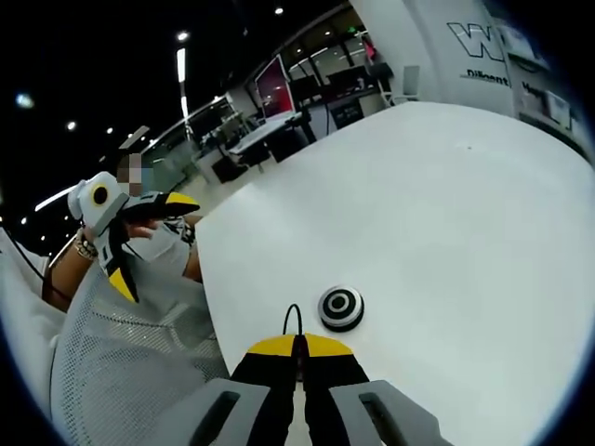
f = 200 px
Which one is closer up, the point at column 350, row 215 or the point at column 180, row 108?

The point at column 350, row 215 is nearer.

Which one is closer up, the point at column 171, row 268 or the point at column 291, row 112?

The point at column 171, row 268 is nearer.

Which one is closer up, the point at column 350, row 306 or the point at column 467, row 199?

The point at column 350, row 306 is nearer.

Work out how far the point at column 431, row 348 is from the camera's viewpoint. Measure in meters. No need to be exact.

Estimated at 0.12 m.

